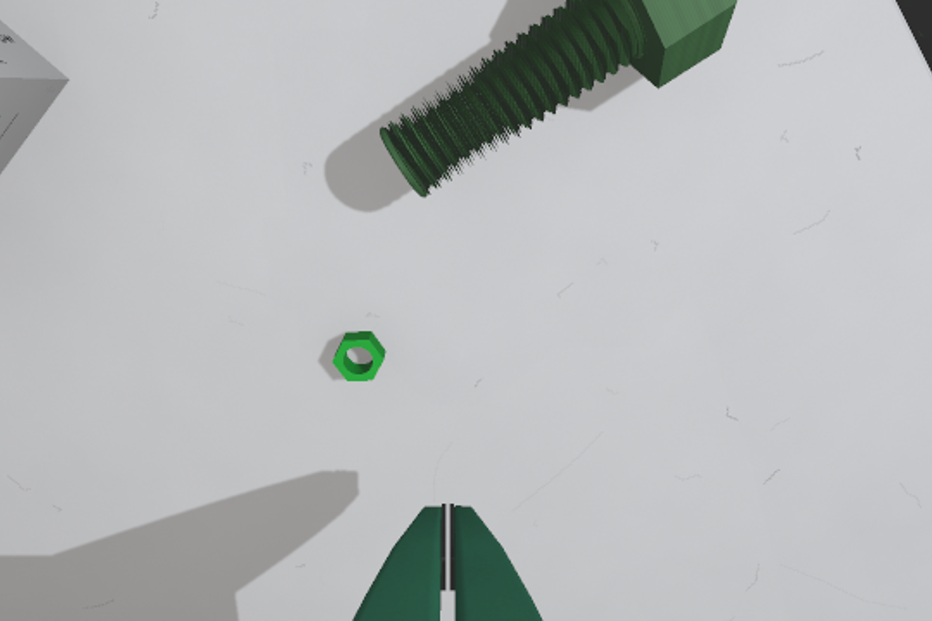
To aim the arm at the nut, jog it 2.8 centimetres left and 2.4 centimetres up.
Aiming the tool tip at the bolt without moving forward requires 2.4 centimetres right and 10.3 centimetres up.
My fingers reach point x=270, y=319 once I move 5.1 centimetres left, 3.8 centimetres up and 4.0 centimetres forward.
In the wrist camera view, aligning the jaws with point x=931, y=178 takes a move of 13.2 centimetres right and 7.8 centimetres up.
The sideways and vertical offset from the gripper's axis to point x=142, y=404 is 9.3 centimetres left and 1.1 centimetres up.
